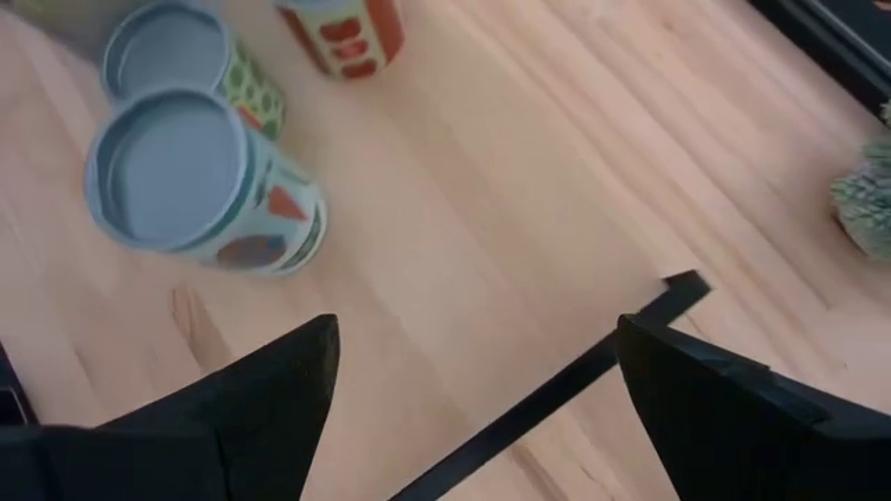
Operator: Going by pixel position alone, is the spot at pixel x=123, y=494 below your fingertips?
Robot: Yes.
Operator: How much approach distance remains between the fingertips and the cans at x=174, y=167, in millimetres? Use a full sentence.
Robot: Moving straight along its axis, the tool tip reaches the level of the cans at x=174, y=167 after 73 millimetres.
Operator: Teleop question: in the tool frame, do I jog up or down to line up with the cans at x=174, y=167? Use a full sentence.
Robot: For pointing at the cans at x=174, y=167, the required vertical shift in gripper coordinates is up.
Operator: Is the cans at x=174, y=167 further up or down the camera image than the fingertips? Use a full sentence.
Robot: In the camera image, the cans at x=174, y=167 appears further up.
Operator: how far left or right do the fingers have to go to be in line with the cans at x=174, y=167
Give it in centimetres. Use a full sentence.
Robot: The horizontal offset in the image from the tool tip to the cans at x=174, y=167 is 11.1 centimetres to the left.
